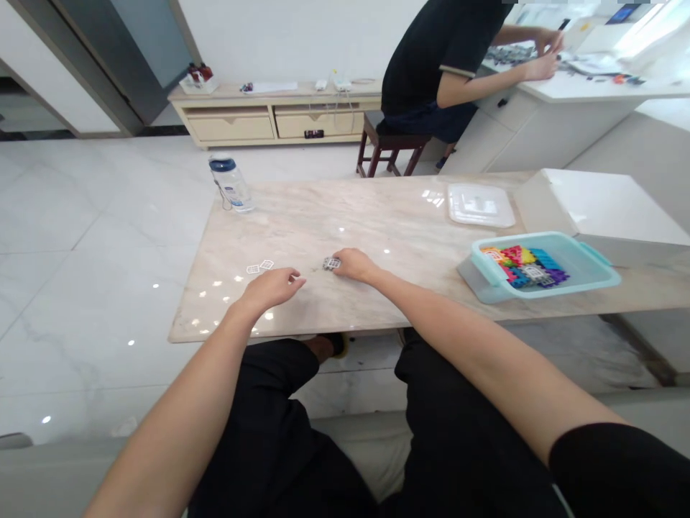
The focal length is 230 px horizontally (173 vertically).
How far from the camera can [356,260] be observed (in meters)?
0.489

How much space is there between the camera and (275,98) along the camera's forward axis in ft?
4.530

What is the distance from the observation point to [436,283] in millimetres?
606

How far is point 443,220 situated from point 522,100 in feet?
2.041

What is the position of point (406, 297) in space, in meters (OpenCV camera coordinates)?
(0.092, 0.078, 0.365)

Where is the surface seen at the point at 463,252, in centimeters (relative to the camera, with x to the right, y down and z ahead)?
(32.5, -2.5, 67.3)

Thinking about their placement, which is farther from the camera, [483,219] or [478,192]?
[478,192]

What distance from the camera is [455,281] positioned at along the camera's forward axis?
2.014ft

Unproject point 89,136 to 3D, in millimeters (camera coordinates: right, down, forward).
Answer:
(-2018, -1290, 1566)

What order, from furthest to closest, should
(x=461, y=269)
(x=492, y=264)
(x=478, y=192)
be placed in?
1. (x=478, y=192)
2. (x=461, y=269)
3. (x=492, y=264)

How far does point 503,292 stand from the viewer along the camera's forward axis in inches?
19.41

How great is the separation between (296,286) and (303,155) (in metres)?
1.826

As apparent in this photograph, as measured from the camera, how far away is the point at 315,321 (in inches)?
20.17

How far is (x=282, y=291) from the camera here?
378mm

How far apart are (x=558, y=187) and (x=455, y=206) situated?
24.6cm

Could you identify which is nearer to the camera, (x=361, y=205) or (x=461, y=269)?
(x=461, y=269)

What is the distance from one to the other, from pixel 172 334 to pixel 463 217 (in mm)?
884

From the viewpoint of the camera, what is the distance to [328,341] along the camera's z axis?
670 millimetres

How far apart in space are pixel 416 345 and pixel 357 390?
2.165ft

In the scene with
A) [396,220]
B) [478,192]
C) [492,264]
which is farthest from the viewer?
[478,192]

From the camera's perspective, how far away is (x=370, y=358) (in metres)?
0.896

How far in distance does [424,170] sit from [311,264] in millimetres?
1455
